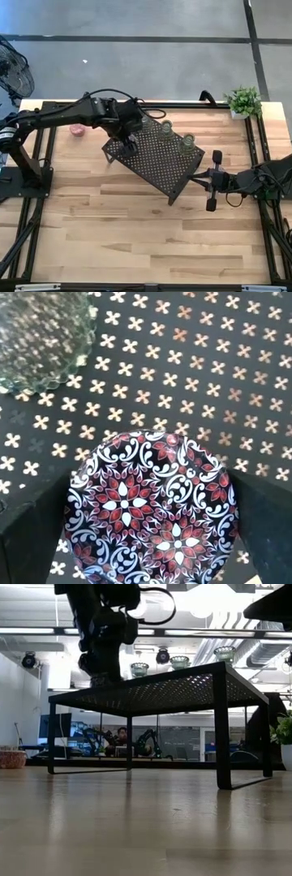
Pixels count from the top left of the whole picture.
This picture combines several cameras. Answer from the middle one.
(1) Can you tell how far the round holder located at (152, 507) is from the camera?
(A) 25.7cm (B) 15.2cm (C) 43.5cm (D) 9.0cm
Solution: (D) 9.0cm
